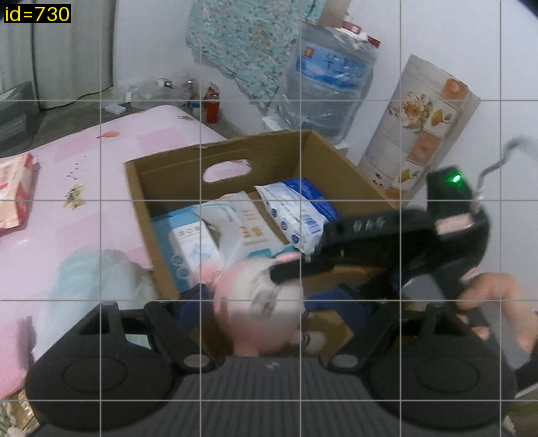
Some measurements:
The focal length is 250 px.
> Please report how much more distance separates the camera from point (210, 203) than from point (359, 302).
approx. 23.8 centimeters
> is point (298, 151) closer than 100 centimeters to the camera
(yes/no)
yes
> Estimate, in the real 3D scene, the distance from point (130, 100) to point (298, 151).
approx. 180.0 centimeters
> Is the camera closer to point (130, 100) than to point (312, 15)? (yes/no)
no
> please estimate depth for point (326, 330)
approx. 29.6 centimeters
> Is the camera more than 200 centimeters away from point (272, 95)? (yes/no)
no
